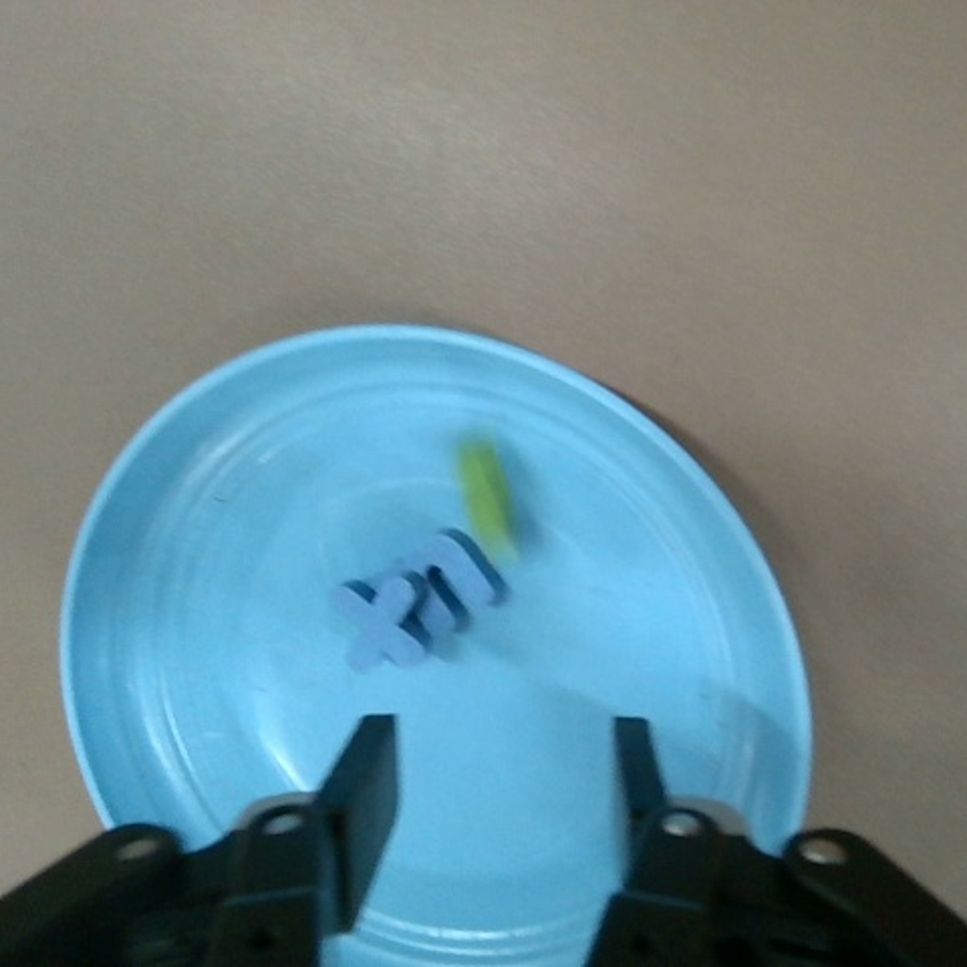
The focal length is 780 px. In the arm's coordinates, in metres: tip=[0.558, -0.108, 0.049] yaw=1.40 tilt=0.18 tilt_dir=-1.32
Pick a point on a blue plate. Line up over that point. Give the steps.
Blue plate: at (299, 468)
Spot straight below the gripper: (541, 694)
Offset right in the picture ≈ -0.064 m
Offset up in the picture ≈ 0.061 m
Picture right, in the arm's axes = (cos(yaw), sin(yaw)) = (cos(1.40), sin(1.40)) = (0.170, 0.985)
Picture up, in the arm's axes = (-sin(yaw), cos(yaw)) = (-0.985, 0.170)
Move = offset right × picture right + offset up × picture up = -0.064 × (0.170, 0.985) + 0.061 × (-0.985, 0.170) = (-0.071, -0.053) m
Goal = tip + move = (0.558, -0.108) + (-0.071, -0.053) = (0.487, -0.161) m
Distance to move = √((-0.071)² + (-0.053)²) = 0.089 m
Lined up before moving (within 0.02 m)? 0.089 ≥ 0.02, so no
